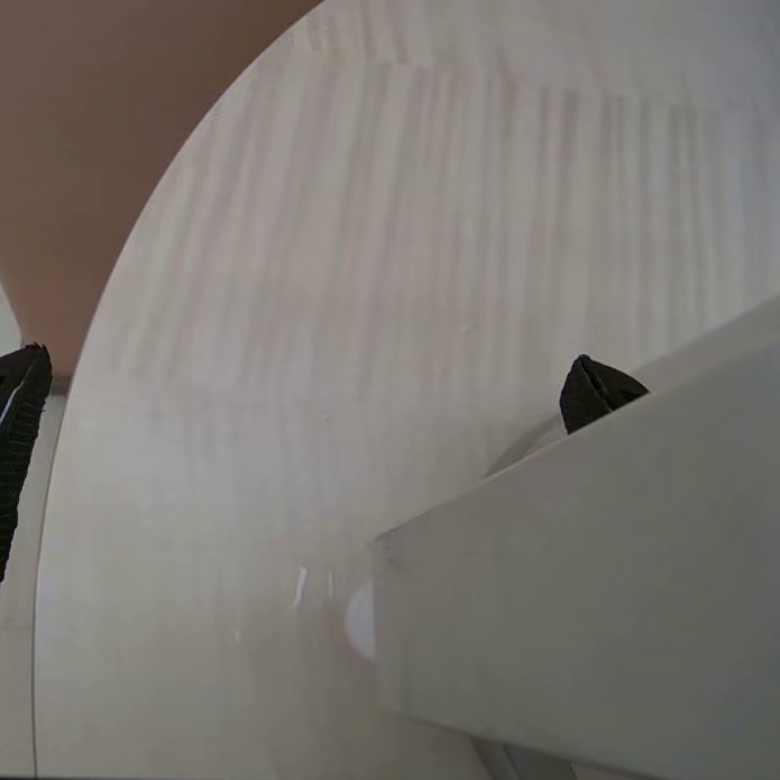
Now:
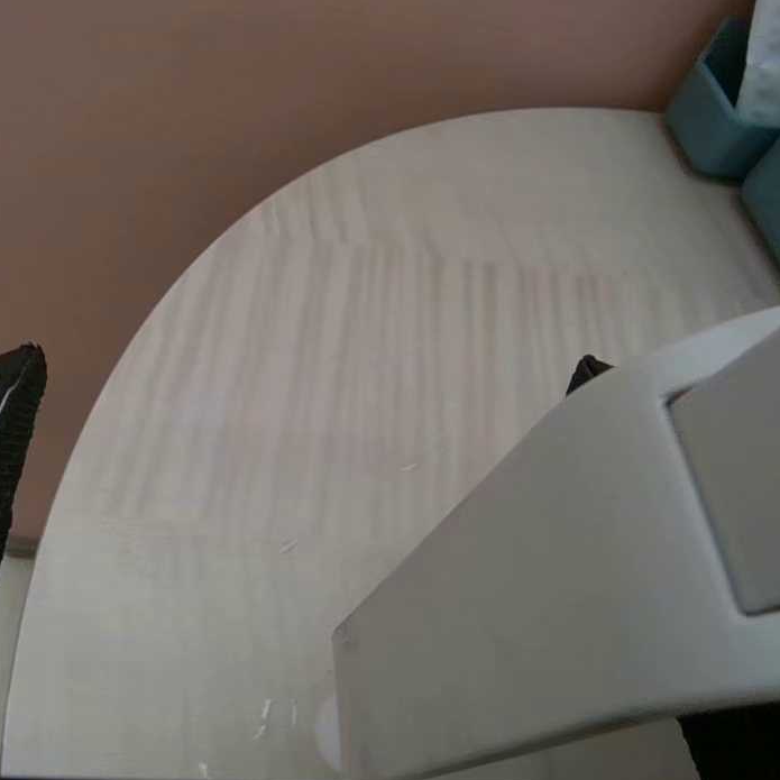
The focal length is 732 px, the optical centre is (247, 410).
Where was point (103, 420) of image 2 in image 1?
[130, 273]
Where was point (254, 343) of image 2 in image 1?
[297, 186]
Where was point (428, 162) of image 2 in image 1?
out of view
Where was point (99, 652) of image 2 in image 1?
[130, 521]
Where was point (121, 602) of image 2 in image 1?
[152, 470]
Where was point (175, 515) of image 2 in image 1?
[209, 379]
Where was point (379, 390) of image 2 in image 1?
[436, 241]
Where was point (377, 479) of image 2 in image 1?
[428, 342]
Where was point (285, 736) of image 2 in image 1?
[320, 608]
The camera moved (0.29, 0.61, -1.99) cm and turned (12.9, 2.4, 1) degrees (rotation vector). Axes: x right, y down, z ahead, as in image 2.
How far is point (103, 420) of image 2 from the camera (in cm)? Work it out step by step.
In image 1: (130, 273)
Lens distortion: small
Corrected for the turn = (130, 273) rotated by (-12.9, -2.4, -1) degrees = (99, 441)
Shift in y = 441 - 420 = 21 px
Pixels from centre = 441 - 410 = 31 px
Depth = (focal length × move down - pixels from centre × move ahead) / shift = (732 × 0.61 - 31 × (-1.99)) / 21 = (446.52 - (-61.69)) / 21 = 508.21 / 21 = 24.2 cm
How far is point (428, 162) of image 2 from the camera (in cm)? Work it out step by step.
In image 1: out of view, so can't triangulate
Depth by eye ≈ 34.6 cm
